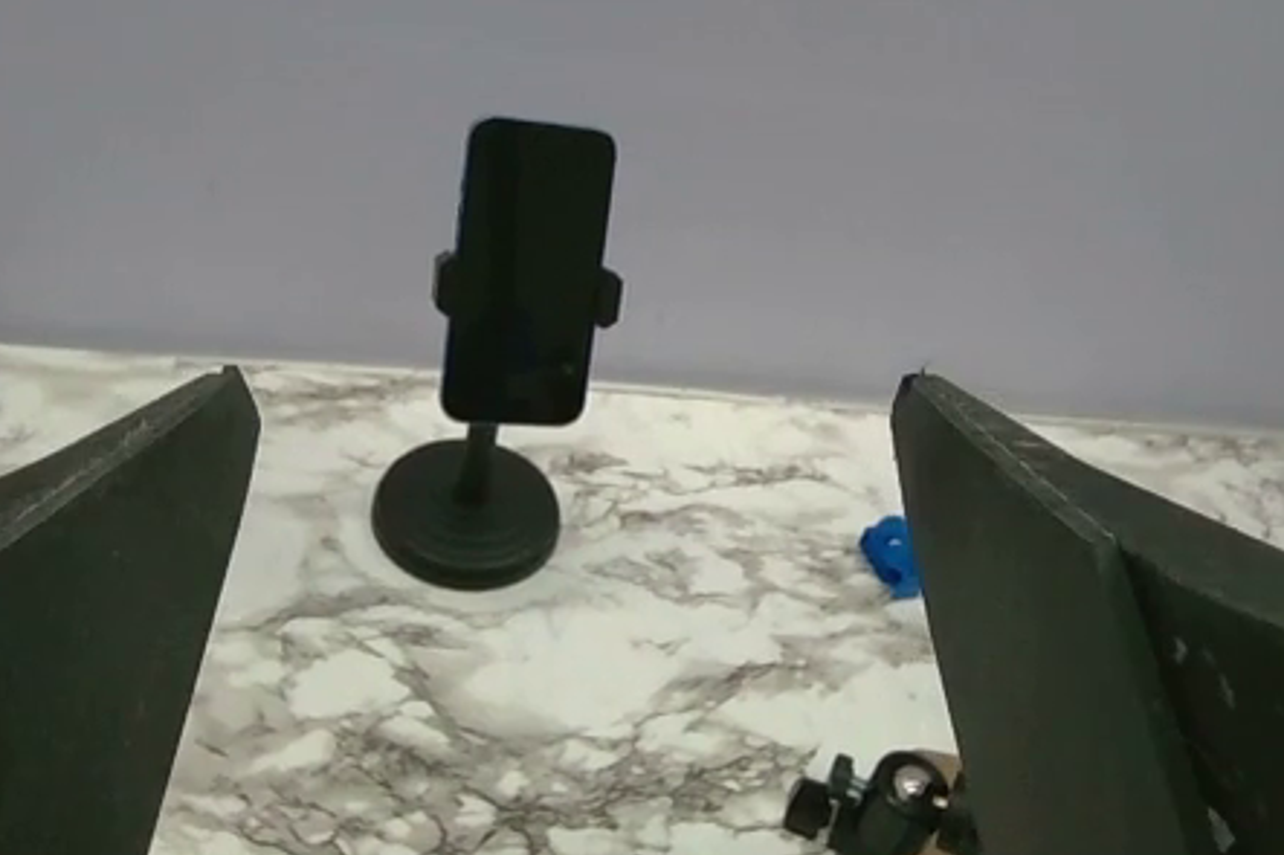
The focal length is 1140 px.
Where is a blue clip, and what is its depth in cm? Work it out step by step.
Position in the image: (885, 540)
Opposite edges: (879, 522), (900, 598)
Apparent span = sqrt((900 - 879)^2 + (598 - 522)^2) = 79 px
True span: about 4.7 cm
Distance = focal length * true span / apparent span = 1140 * 4.7 / 79 = 67.8 cm
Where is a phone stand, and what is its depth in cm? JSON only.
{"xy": [468, 511], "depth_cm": 67.2}
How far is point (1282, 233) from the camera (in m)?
0.844
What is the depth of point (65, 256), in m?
0.717
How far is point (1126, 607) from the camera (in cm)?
8.3
